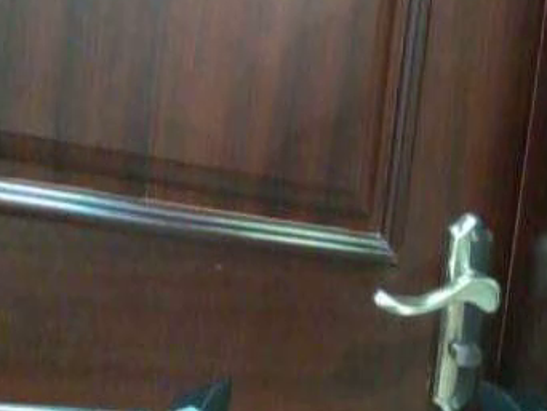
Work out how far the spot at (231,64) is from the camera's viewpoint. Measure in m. approximately 0.441 m
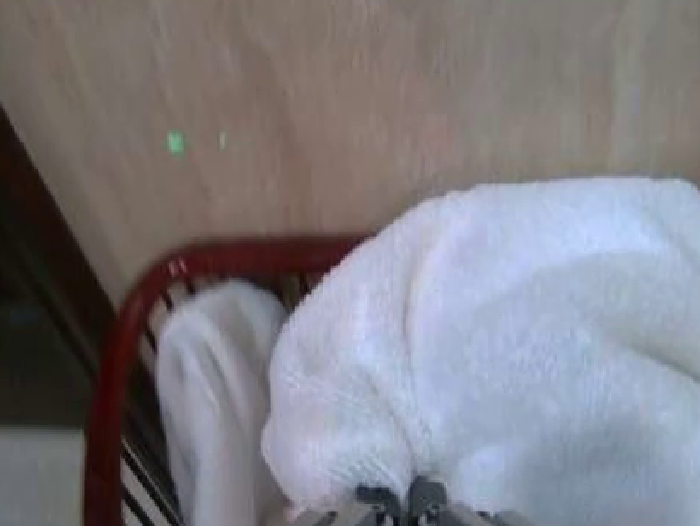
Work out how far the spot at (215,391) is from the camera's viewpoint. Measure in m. approximately 0.291 m
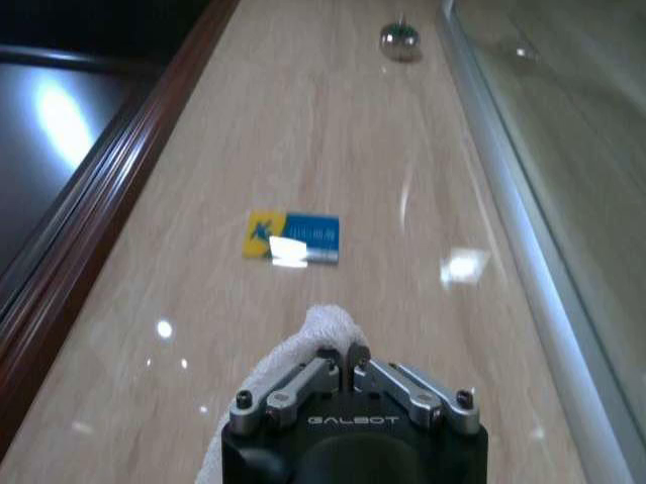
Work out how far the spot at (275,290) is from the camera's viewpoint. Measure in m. approximately 0.372 m
